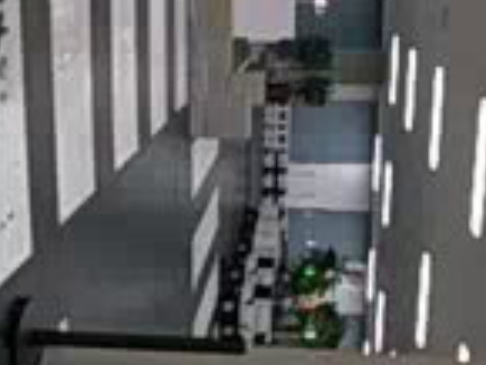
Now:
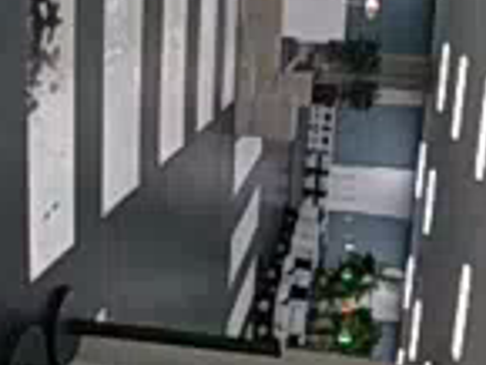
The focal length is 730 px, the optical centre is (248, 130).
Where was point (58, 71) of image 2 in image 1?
[6, 81]
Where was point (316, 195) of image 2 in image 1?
[276, 194]
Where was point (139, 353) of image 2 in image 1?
[103, 360]
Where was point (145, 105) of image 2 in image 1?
[98, 111]
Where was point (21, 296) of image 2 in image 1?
out of view
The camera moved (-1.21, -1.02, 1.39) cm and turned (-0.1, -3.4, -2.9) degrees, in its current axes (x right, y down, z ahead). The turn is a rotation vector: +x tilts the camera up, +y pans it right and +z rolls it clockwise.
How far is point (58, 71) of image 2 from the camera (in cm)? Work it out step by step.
Same point in image 1: (6, 81)
Lens distortion: small
Corrected for the turn = (6, 81) rotated by (0.1, 3.4, 2.9) degrees = (56, 70)
Parallax in x = 56 − 58 = -2 px, too small to triangulate
Depth ≈ 267.8 cm
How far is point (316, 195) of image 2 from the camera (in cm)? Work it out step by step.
Same point in image 1: (276, 194)
Lens distortion: small
Corrected for the turn = (276, 194) rotated by (0.1, 3.4, 2.9) degrees = (316, 195)
Parallax in x = 316 − 316 = 0 px, too small to triangulate
Depth ≈ 1306.2 cm
